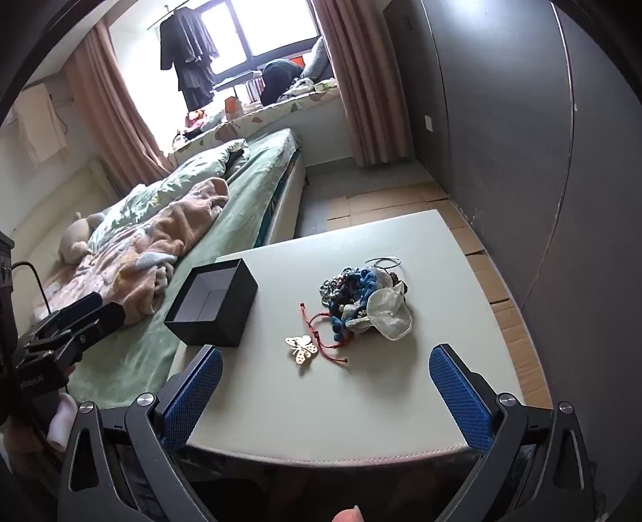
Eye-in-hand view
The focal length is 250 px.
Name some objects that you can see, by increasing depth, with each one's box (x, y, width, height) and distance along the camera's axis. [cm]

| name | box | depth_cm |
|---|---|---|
| gold butterfly pendant | [285, 335, 33, 30] | 28.0 |
| green quilt | [68, 129, 229, 279] | 33.3 |
| black open box | [165, 259, 93, 88] | 37.2 |
| pink blanket | [45, 177, 184, 148] | 41.9 |
| green quilt | [88, 140, 162, 112] | 97.7 |
| dark hanging clothes | [260, 59, 43, 48] | 146.6 |

